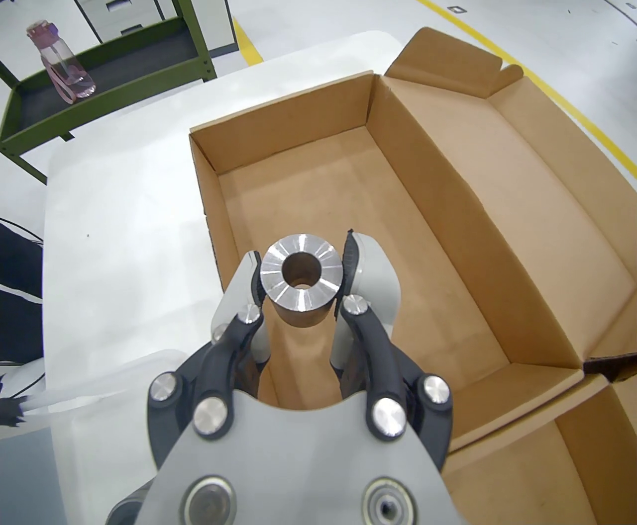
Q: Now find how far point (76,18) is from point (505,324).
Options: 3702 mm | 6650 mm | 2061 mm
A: 3702 mm
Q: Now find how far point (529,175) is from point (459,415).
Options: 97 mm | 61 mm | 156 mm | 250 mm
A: 250 mm
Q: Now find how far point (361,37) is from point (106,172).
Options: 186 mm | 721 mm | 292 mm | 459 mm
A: 459 mm
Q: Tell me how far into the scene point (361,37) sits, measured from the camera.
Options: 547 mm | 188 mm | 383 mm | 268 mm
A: 383 mm
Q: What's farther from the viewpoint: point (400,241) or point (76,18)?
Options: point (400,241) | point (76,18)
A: point (76,18)
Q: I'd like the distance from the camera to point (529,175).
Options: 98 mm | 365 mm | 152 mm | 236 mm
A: 236 mm
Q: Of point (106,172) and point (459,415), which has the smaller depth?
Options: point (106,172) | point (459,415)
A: point (459,415)
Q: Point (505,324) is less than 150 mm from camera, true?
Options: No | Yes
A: No
